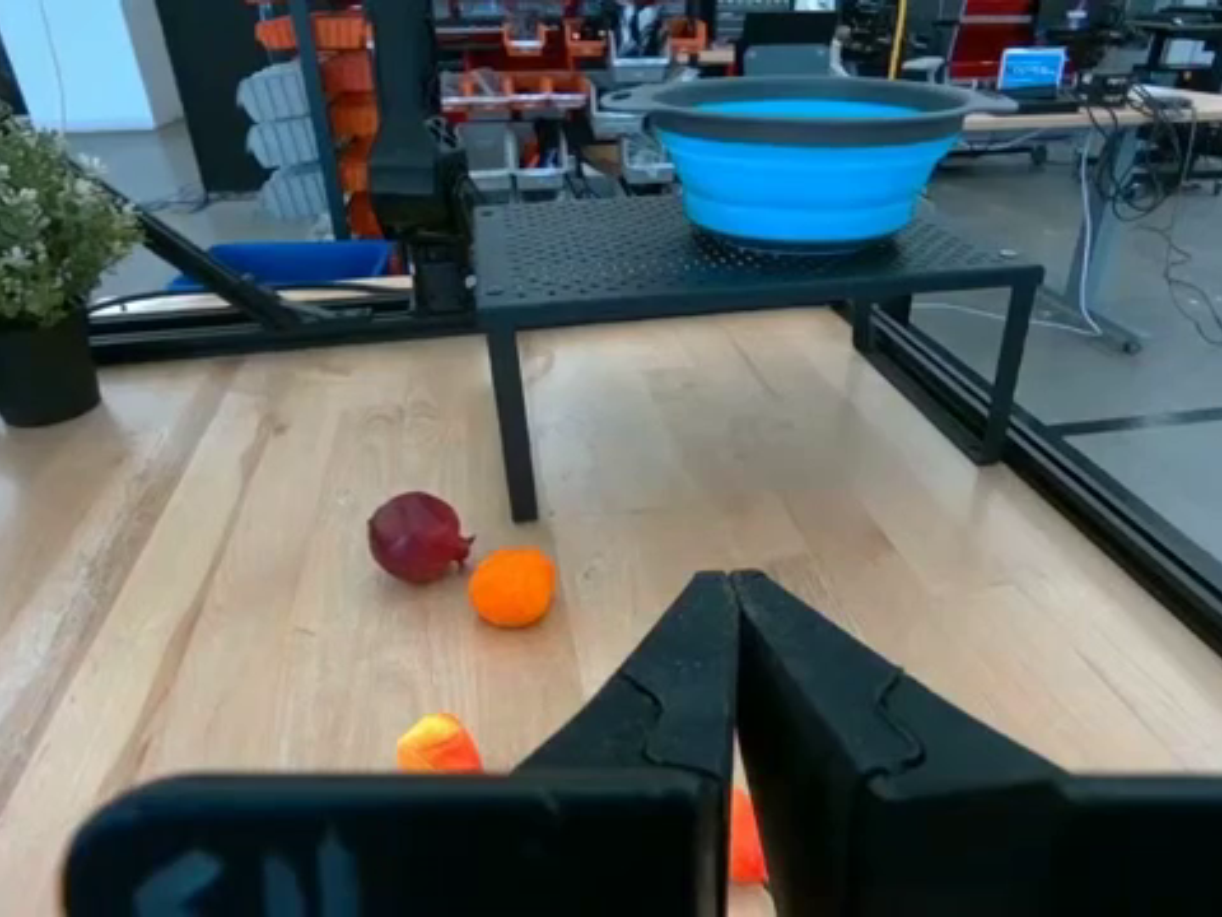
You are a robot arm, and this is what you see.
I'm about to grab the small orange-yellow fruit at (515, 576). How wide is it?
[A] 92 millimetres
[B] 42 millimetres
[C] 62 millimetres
B
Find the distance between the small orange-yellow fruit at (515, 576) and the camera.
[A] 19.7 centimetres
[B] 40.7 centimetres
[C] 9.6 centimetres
B
